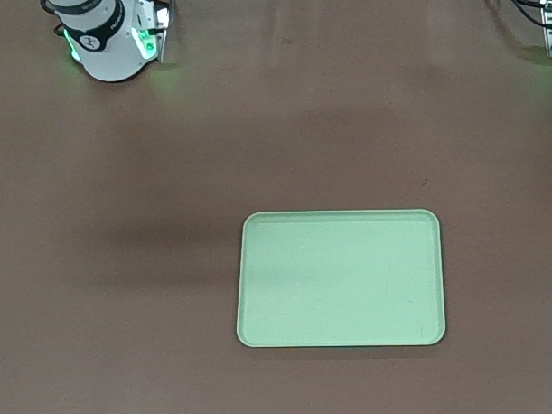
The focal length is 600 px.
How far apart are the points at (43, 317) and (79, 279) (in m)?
0.094
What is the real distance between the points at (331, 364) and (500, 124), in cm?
61.1
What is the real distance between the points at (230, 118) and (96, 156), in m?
0.289
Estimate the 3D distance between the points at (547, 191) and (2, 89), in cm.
119.0
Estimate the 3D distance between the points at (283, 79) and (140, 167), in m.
0.356
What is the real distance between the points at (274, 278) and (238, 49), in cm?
55.1
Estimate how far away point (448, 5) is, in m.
1.359
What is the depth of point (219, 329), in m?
1.107
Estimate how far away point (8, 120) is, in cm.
127.5
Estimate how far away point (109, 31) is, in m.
1.197
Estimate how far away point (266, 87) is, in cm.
128.7
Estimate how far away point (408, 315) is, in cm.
110.1
